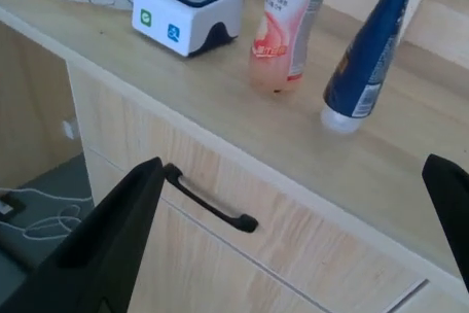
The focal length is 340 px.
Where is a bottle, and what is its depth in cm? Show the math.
Location: (283, 42)
Edges: (256, 32), (307, 46)
Size in the image = sqrt((307 - 256)^2 + (46 - 32)^2) = 53 px
Actual size: about 5.9 cm
Distance = focal length * actual size / size in the image = 340 * 5.9 / 53 = 37.8 cm
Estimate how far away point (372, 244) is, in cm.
32.0
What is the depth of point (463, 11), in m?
0.584
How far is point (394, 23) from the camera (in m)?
0.292
